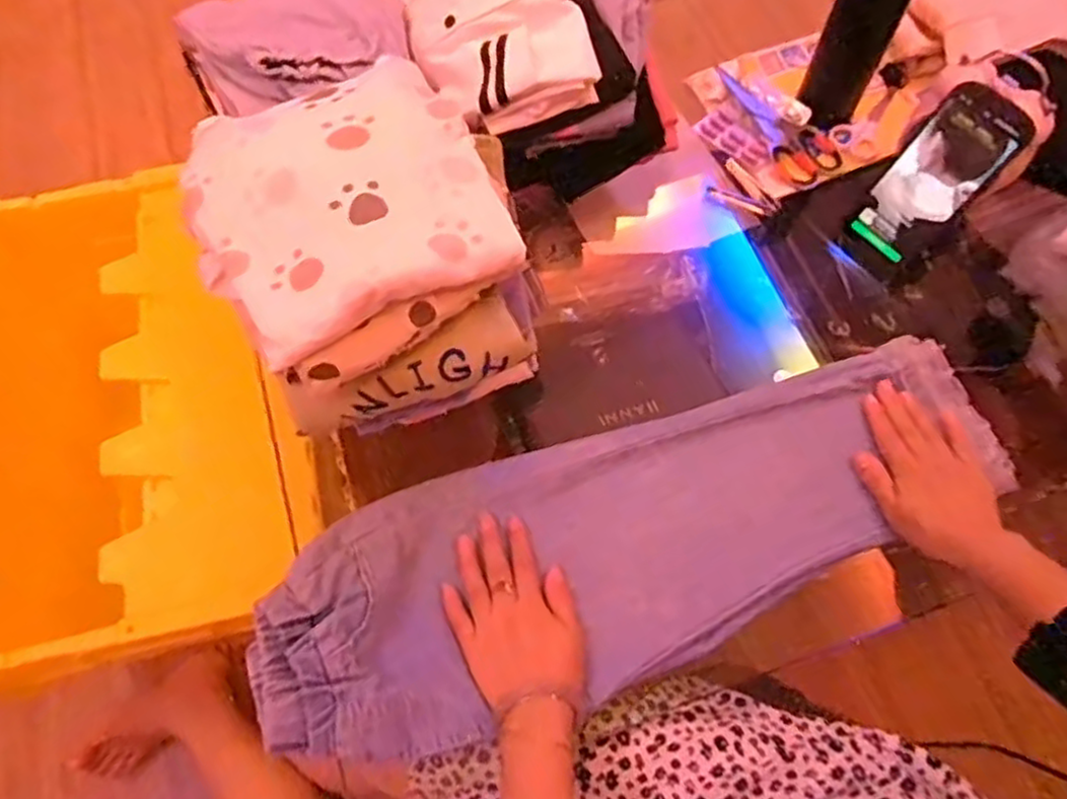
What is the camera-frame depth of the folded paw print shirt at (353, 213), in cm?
45.8
